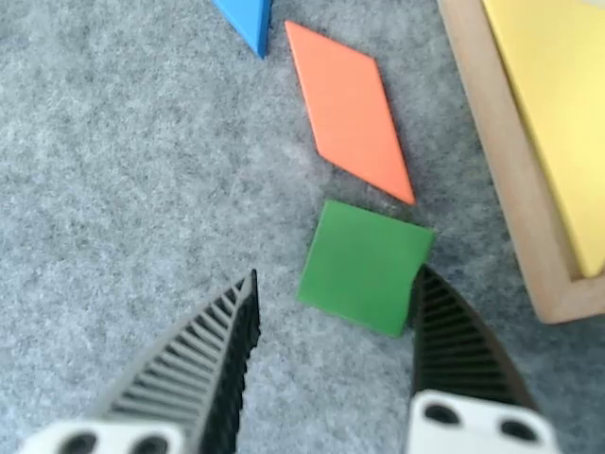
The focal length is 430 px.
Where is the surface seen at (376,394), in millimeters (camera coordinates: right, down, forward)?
(25, 55, 143)

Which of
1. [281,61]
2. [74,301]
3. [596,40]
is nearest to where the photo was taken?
[596,40]

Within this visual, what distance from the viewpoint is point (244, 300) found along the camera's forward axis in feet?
0.354

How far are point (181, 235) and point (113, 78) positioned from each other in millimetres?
70

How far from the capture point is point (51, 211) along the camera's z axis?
0.584 ft

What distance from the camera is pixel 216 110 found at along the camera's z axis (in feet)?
0.524

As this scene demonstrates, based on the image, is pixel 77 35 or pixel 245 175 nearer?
pixel 245 175

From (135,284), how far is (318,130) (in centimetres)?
9.3

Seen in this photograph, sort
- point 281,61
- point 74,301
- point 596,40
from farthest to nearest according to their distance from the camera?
point 74,301 → point 281,61 → point 596,40

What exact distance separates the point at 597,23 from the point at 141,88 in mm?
156

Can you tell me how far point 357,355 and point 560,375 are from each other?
0.200 feet

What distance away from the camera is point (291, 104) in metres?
0.152

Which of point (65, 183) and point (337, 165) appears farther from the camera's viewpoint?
point (65, 183)

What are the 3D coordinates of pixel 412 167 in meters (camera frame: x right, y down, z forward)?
(0.037, -0.020, 0.141)

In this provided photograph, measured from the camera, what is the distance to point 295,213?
0.151 m

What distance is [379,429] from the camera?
14.3 centimetres

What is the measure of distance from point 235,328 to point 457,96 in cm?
10.1

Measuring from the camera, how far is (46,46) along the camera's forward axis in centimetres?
18.1

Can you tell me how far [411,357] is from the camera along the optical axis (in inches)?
5.45

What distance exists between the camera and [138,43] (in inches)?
6.67

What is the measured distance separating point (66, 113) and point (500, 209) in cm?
17.0

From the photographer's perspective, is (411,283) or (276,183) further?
(276,183)

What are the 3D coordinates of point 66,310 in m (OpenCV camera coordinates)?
(-0.096, 0.033, 0.176)
